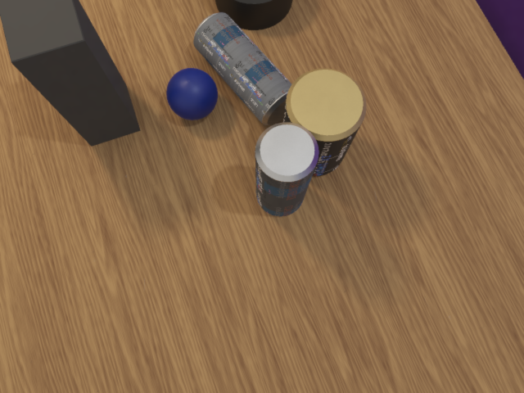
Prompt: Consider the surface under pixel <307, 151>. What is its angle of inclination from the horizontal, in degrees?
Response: Roughly 0 degrees.

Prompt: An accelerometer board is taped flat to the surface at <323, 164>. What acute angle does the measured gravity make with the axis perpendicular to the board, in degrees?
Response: Roughly 90 degrees.

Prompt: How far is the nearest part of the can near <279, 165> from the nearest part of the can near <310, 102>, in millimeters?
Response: Roughly 4 millimetres.

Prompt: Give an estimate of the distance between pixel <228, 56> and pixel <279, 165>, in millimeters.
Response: Roughly 184 millimetres.

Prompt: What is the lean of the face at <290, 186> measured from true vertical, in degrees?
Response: Roughly 0 degrees.

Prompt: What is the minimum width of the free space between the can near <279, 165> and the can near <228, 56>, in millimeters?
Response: Roughly 49 millimetres.

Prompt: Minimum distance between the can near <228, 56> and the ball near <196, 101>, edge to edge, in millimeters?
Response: Roughly 12 millimetres.

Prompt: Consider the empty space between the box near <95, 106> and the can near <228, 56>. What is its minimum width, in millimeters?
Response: Roughly 90 millimetres.

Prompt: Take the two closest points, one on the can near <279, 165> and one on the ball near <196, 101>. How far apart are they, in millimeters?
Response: Roughly 90 millimetres.

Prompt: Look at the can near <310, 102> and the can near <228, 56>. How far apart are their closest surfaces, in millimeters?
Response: Roughly 10 millimetres.

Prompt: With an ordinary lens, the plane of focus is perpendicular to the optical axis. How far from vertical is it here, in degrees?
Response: Roughly 74 degrees.

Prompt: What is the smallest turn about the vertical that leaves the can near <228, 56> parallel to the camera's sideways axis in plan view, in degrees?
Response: Roughly 51 degrees.

